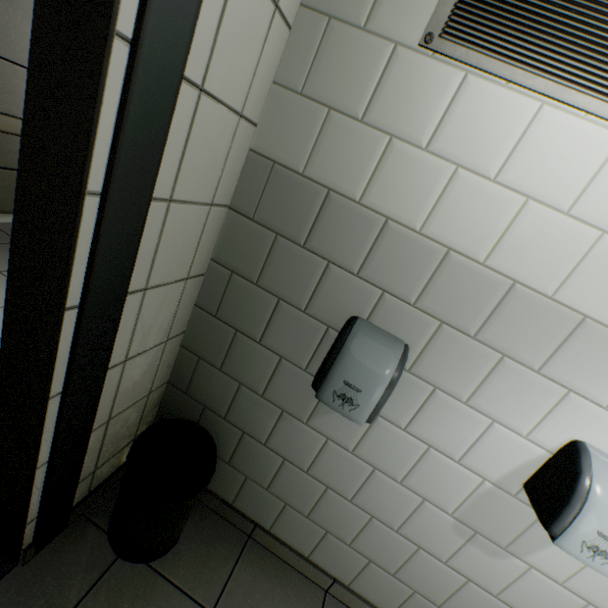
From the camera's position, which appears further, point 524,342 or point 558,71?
point 524,342

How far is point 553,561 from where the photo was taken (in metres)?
1.31

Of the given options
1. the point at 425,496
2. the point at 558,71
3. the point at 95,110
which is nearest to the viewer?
the point at 95,110

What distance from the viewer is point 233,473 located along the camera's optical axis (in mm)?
1725

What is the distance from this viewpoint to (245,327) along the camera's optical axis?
1.48 meters

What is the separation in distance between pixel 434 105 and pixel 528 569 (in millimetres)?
1910

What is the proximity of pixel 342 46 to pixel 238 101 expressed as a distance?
1.35 ft

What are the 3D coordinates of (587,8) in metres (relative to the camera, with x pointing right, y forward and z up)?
(0.80, 0.89, 0.83)

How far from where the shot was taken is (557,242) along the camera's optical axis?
105 cm

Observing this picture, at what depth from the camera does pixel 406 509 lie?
1.46 meters

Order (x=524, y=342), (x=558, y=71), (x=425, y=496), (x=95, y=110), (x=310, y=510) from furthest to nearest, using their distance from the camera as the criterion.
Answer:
1. (x=310, y=510)
2. (x=425, y=496)
3. (x=524, y=342)
4. (x=558, y=71)
5. (x=95, y=110)

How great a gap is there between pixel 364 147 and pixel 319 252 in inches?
16.5

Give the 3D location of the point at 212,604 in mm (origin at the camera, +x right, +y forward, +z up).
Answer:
(-427, 1455, -1400)

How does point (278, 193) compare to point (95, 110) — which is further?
point (278, 193)

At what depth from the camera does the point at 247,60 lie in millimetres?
1010

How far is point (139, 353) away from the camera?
1314 mm

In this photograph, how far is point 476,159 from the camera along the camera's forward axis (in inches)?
41.7

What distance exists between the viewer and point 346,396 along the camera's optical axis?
116 cm

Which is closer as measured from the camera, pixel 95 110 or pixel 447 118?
pixel 95 110

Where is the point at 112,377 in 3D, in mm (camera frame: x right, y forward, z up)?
(-749, 1222, -286)

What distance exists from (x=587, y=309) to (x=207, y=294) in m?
1.49

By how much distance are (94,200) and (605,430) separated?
1798 mm

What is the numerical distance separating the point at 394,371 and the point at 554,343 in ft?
1.86
